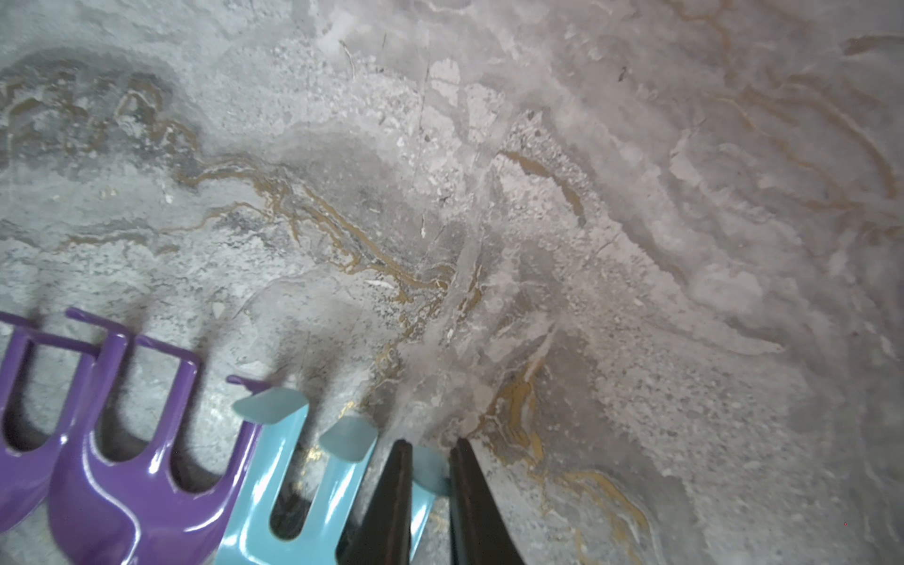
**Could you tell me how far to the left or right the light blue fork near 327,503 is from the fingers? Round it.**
4cm left

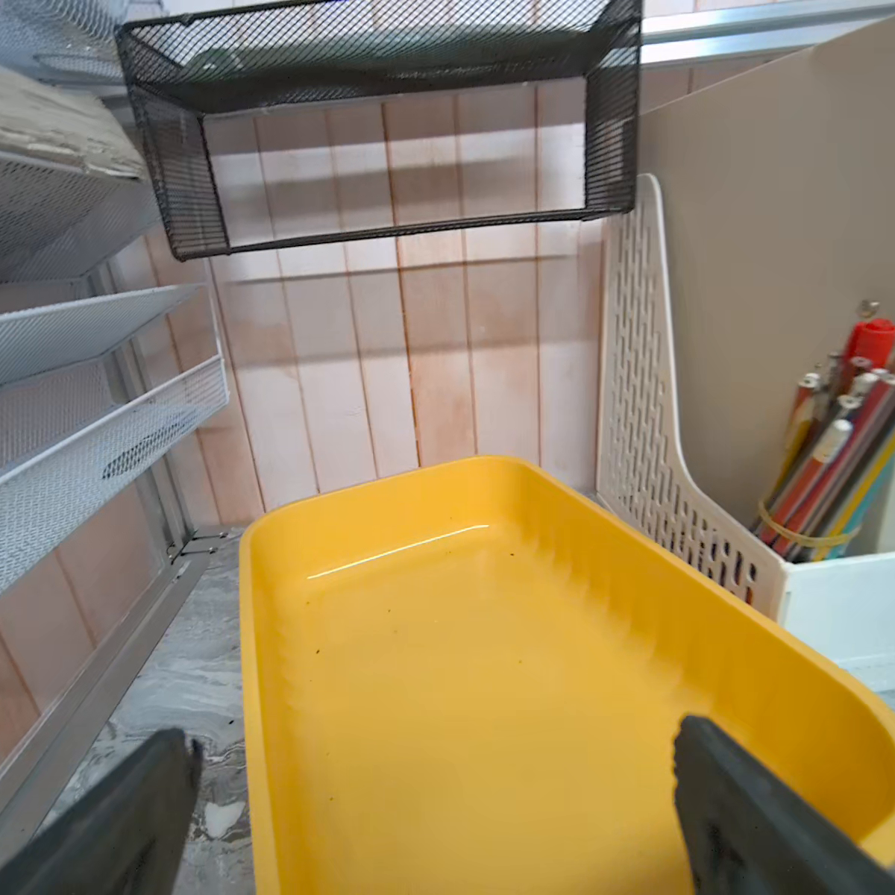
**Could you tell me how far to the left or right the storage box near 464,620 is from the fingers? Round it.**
2cm right

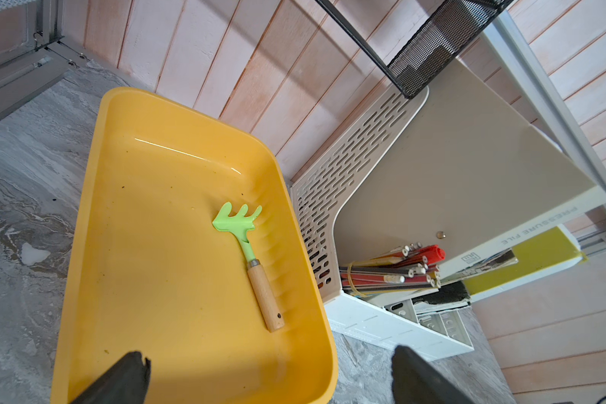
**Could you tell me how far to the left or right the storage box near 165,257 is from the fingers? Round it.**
12cm left

